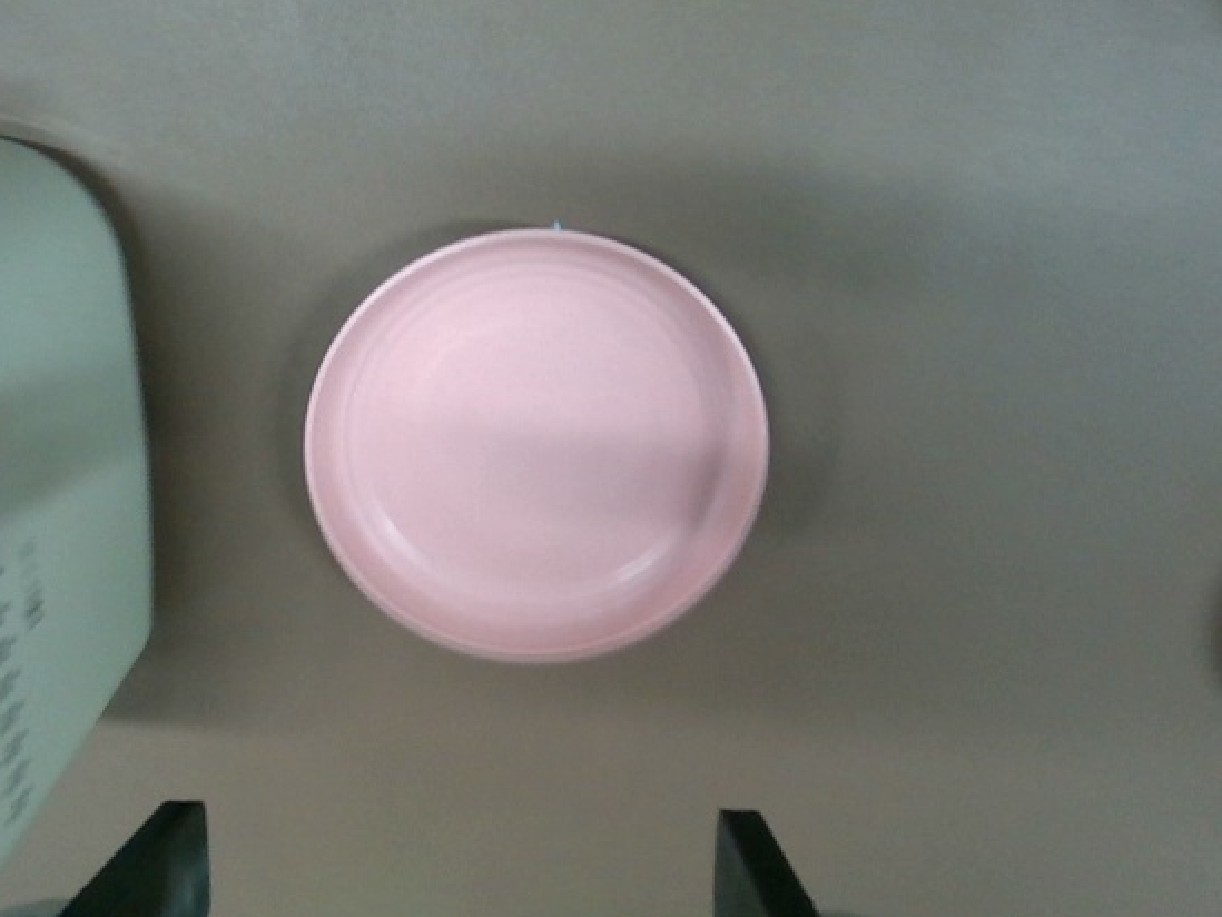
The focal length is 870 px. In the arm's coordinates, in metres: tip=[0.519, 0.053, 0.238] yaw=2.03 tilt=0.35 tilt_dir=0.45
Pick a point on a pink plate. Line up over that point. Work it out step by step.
Pink plate: at (537, 419)
Going straight down, the gripper lands at: (493, 441)
Gap right in the image ≈ 0.020 m
Gap up in the image ≈ 0.010 m
Image right, in the arm's axes = (cos(yaw), sin(yaw)) = (cos(2.03), sin(2.03)) = (-0.443, 0.896)
Image up, in the arm's axes = (-sin(yaw), cos(yaw)) = (-0.896, -0.443)
Move = gap right × image right + gap up × image up = 0.020 × (-0.443, 0.896) + 0.010 × (-0.896, -0.443) = (-0.018, 0.013) m
New position = tip + move = (0.519, 0.053) + (-0.018, 0.013) = (0.501, 0.066) m
Length of the move = √((-0.018)² + 0.013²) = 0.022 m
Lined up before moving (within 0.02 m)? 0.022 ≥ 0.02, so no
